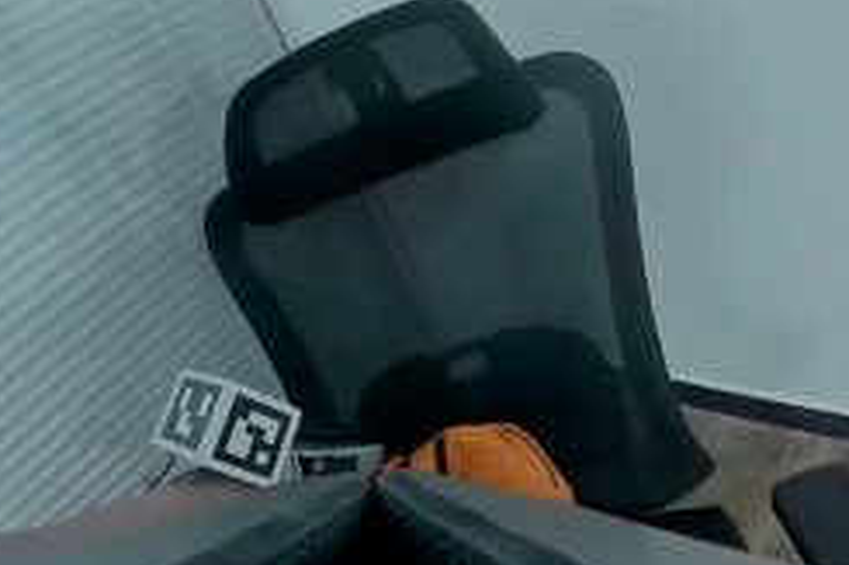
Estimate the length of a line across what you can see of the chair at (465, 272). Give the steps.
True size ~ 47.9 cm
Endpoints: (252, 326), (639, 229)
Size in pixels = sqrt((639 - 252)**2 + (326 - 229)**2) = 399 px
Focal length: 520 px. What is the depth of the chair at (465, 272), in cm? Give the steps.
Depth = focal length * true size / size in pixels = 520 * 47.9 / 399 = 62.4 cm
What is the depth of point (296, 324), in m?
0.65
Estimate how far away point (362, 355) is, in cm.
62.2
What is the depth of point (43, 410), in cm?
53.3
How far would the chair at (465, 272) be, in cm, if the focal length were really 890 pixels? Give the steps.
Depth = focal length * true size / size in pixels = 890 * 47.9 / 399 = 106.8 cm
